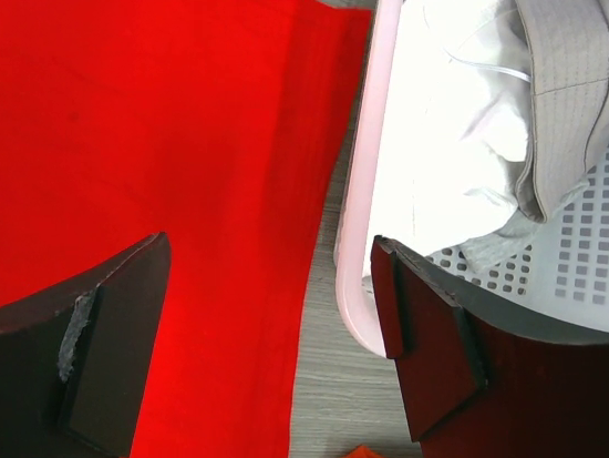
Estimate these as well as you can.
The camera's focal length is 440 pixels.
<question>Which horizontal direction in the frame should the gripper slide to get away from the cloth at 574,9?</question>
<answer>left</answer>
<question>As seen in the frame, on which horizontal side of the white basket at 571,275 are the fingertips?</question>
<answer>left</answer>
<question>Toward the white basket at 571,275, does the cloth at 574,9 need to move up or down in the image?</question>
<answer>down</answer>
